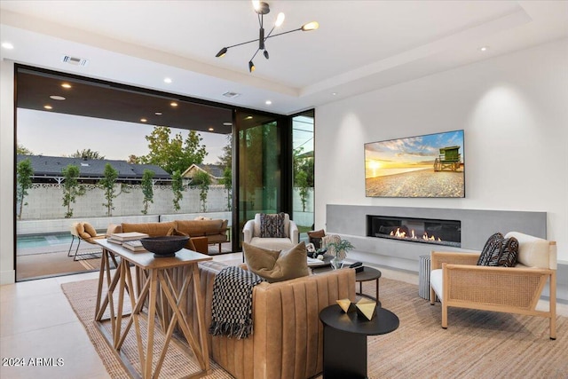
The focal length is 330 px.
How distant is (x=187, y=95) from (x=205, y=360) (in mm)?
4654

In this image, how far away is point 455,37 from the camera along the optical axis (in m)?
3.81

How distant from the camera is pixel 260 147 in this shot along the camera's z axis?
6840 millimetres

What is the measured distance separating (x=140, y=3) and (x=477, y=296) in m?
4.14

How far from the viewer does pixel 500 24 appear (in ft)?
11.3

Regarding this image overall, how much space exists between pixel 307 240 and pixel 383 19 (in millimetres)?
4300

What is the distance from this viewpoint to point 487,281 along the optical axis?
2.84 meters

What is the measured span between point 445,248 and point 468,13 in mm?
2881

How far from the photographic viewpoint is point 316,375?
2113 mm

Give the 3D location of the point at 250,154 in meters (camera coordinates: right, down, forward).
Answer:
(-0.68, -0.71, 6.68)

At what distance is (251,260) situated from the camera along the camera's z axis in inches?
85.8

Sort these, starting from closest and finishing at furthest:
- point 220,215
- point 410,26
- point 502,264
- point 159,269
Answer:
1. point 159,269
2. point 502,264
3. point 410,26
4. point 220,215

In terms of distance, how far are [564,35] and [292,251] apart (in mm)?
3884

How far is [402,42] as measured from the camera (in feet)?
13.1

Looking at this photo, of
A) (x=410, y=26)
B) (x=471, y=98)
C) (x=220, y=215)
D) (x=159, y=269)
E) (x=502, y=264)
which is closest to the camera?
(x=159, y=269)

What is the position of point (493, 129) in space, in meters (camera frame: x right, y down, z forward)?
(2.66, -0.76, 4.15)

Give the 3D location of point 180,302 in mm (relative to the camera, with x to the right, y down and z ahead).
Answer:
(-719, 784, 2277)

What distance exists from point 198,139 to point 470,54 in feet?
22.4

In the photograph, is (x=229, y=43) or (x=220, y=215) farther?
(x=220, y=215)

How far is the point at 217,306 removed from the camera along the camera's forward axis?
6.66 ft

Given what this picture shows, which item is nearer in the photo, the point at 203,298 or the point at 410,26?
the point at 203,298

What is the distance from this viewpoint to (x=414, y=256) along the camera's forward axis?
470 cm

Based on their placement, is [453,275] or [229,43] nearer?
[453,275]
